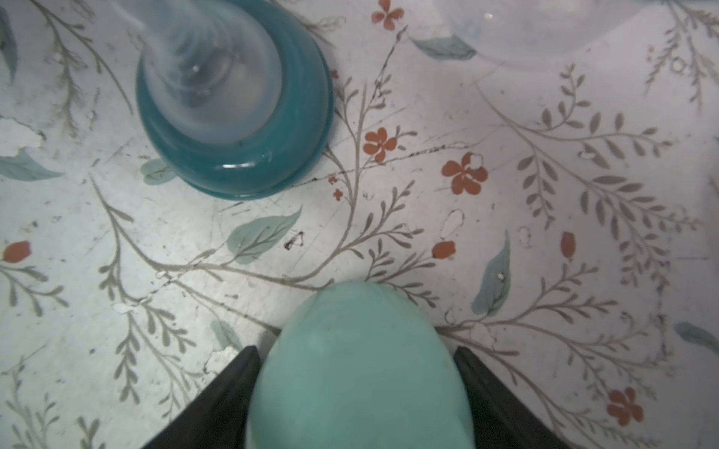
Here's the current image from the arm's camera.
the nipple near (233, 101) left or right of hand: left
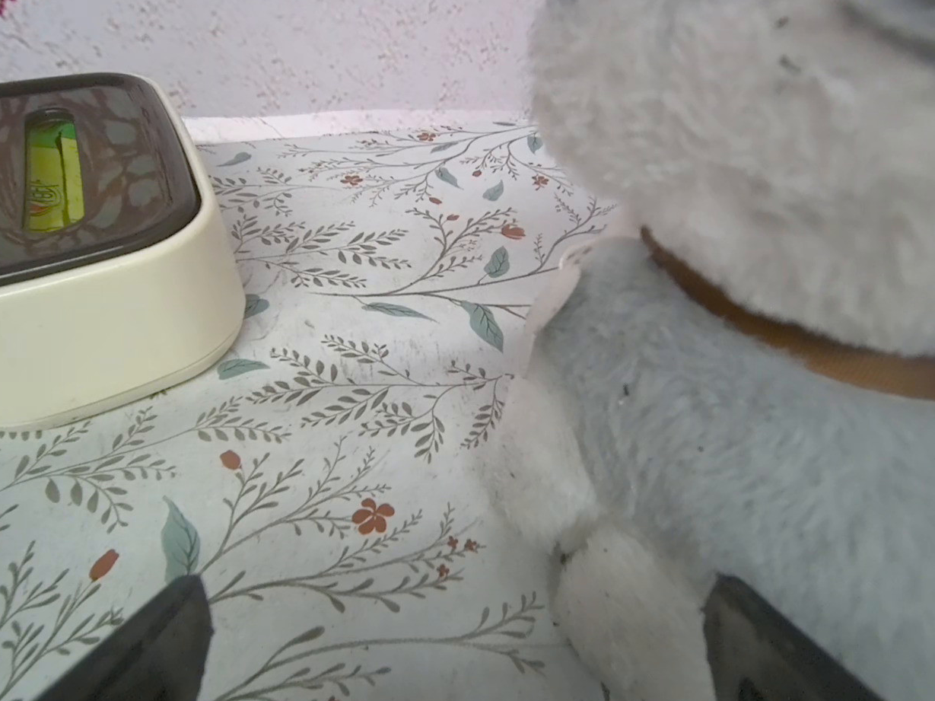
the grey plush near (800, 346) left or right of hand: right
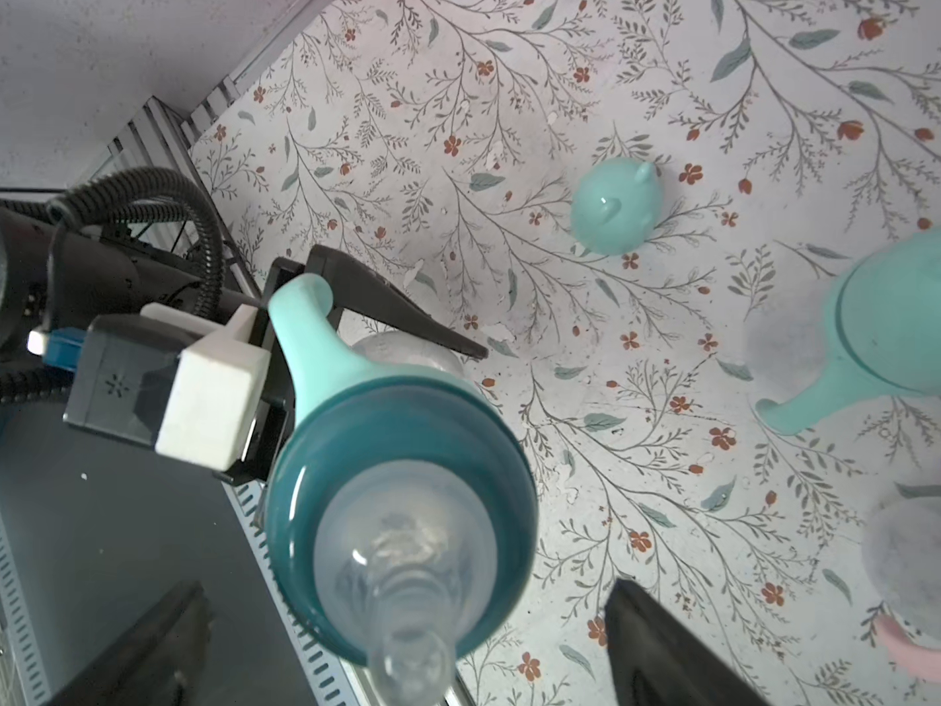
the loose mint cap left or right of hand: right
